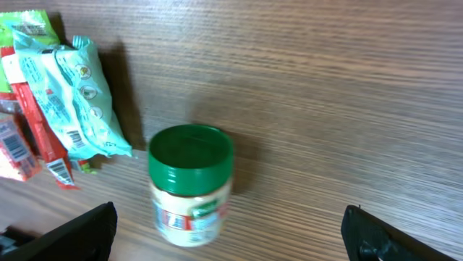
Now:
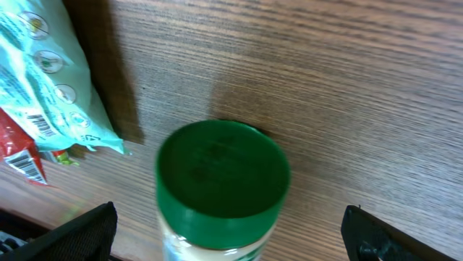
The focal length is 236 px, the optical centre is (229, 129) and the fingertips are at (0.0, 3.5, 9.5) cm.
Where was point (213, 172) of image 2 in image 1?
[183, 151]
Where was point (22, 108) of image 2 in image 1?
[64, 126]
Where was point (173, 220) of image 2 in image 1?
[157, 178]
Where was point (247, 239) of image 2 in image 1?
[208, 187]
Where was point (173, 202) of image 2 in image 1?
[157, 163]
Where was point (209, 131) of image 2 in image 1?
[186, 129]
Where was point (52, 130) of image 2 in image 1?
[83, 141]
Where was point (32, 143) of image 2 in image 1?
[65, 153]
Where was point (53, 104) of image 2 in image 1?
[87, 120]
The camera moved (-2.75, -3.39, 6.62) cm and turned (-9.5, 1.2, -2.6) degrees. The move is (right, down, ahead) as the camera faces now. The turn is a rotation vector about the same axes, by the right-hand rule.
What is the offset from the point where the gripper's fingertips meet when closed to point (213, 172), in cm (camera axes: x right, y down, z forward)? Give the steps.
Same point in image 1: (183, 151)
Lens distortion: small
With the camera's turn undone = (183, 151) rotated by (9.5, -1.2, 2.6) degrees = (178, 110)
Disparity in y = 110 − 172 = -62 px
Pixels from centre = 110 − 129 = -19 px
Depth = (focal length × move down − pixels from centre × move ahead) ÷ disparity = (236 × (-3.39) − (-19) × 6.62) ÷ (-62) = (-800.04 − (-125.78)) ÷ (-62) = -674.26 ÷ (-62) = 10.9 cm
Right of the camera = (x − centre x) × depth ÷ focal length = (213 − 229) × 10.9 ÷ 236 = -0.7 cm
Down from the camera = (y − centre y) × depth ÷ focal length = (172 − 129) × 10.9 ÷ 236 = 2.0 cm
Offset = (right, down, depth) − fingertips = (-0.7, 2.0, 10.9) − (0.0, 3.5, 9.5) = (-0.7, -1.5, 1.4) cm
Between the fingers? no
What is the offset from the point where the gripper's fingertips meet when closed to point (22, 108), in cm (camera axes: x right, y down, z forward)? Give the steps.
Same point in image 1: (64, 126)
Lens distortion: small
With the camera's turn undone = (64, 126) rotated by (9.5, -1.2, 2.6) degrees = (55, 78)
Disparity in x = 55 − 22 = 33 px
Pixels from centre = 55 − 229 = -174 px
Depth = (focal length × move right − pixels from centre × move ahead) ÷ disparity = (236 × (-2.75) − (-174) × 6.62) ÷ 33 = (-649 − (-1151.88)) ÷ 33 = 502.88 ÷ 33 = 15.2 cm
Right of the camera ≈ -13.6 cm
Down from the camera ≈ -1.4 cm
Offset = (right, down, depth) − fingertips = (-13.6, -1.4, 15.2) − (0.0, 3.5, 9.5) = (-13.6, -4.9, 5.7) cm
Between the fingers? no
